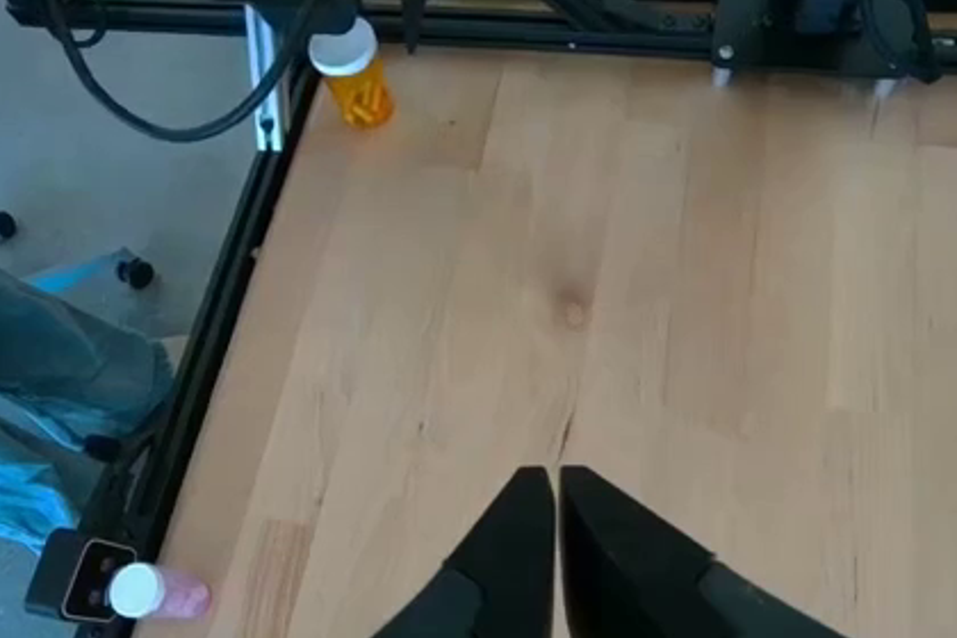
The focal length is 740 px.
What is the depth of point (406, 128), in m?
0.546
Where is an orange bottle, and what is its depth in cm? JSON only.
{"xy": [342, 58], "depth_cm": 48.8}
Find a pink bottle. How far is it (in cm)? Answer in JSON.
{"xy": [151, 591], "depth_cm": 37.9}
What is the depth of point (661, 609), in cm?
6.8
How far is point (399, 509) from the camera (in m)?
0.441
